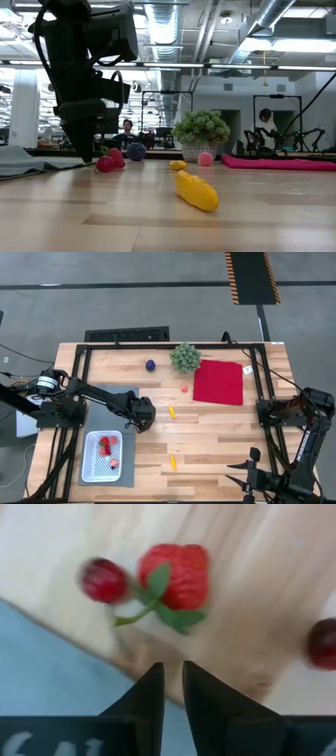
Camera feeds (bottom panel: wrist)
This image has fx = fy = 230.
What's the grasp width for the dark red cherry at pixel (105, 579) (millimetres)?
22 mm
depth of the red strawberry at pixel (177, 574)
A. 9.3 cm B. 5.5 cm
A.
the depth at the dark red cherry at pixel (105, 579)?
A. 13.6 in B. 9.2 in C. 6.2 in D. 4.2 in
D.
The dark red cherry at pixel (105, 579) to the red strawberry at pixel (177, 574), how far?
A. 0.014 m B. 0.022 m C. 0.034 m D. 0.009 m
C.
